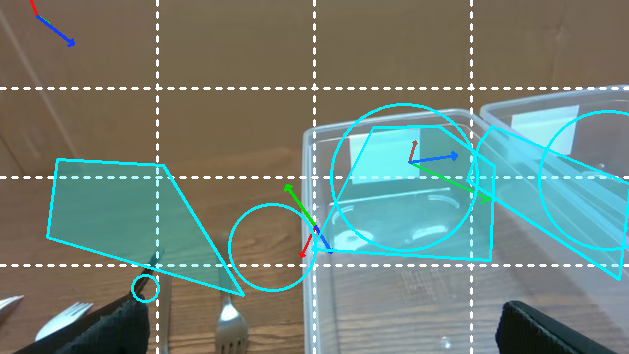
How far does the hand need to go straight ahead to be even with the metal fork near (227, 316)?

About 0.155 meters.

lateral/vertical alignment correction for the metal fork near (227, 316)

Move the gripper 0.083 meters left and 0.164 meters down.

